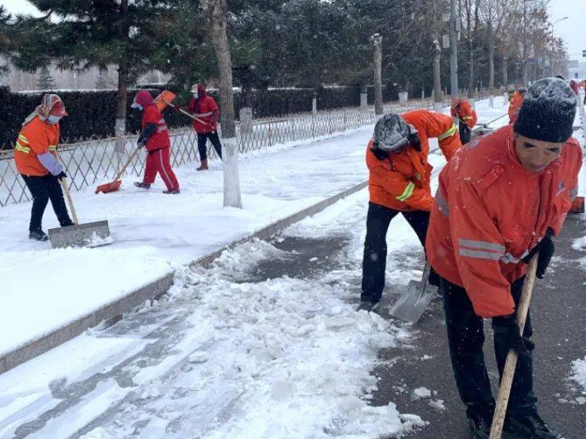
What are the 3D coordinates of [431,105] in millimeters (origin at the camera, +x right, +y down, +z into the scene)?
(7423, -6137, 35602)

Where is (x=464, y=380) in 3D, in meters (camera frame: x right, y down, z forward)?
(0.82, 0.77, 3.26)

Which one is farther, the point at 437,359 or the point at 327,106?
the point at 327,106

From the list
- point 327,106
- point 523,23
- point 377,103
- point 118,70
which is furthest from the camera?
point 523,23

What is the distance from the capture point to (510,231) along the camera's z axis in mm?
2800

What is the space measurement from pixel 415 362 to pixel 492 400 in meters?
0.90

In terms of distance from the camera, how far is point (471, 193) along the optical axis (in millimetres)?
2696

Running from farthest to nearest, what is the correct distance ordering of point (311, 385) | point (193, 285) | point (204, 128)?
point (204, 128) > point (193, 285) > point (311, 385)

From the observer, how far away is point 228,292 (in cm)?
542

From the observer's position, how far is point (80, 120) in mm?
17870

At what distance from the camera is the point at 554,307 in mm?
5039

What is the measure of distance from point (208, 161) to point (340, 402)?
37.5 ft

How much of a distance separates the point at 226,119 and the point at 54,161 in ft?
8.96

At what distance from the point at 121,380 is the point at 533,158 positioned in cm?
259

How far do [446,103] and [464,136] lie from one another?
86.3ft

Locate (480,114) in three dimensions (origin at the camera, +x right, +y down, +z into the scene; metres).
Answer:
(8.90, -5.00, 31.77)

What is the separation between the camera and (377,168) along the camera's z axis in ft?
15.7

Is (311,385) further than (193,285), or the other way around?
(193,285)

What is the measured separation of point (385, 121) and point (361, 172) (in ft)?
26.7

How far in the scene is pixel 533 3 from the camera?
152 ft

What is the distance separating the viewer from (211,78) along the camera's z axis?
1634 centimetres

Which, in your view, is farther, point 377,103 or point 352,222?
point 377,103

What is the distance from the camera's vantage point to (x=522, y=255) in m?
3.02
